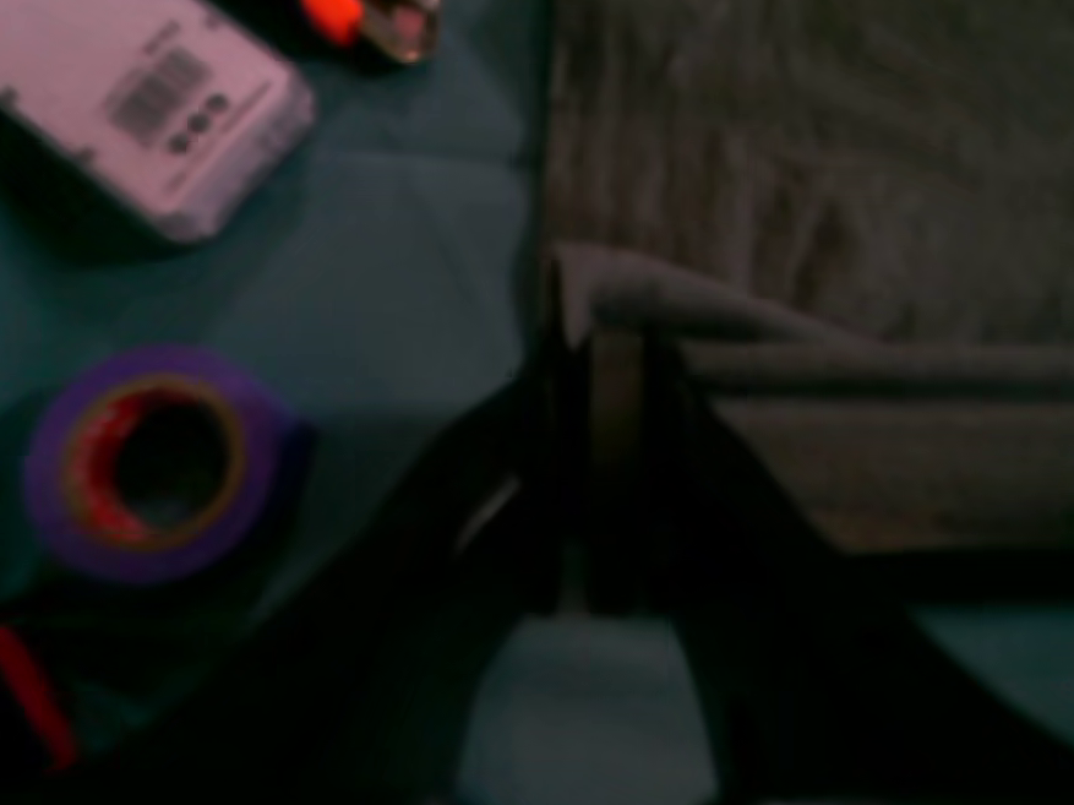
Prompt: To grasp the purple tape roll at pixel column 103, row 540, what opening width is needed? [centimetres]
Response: 5.3

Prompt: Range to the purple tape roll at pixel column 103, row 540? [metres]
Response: 0.139

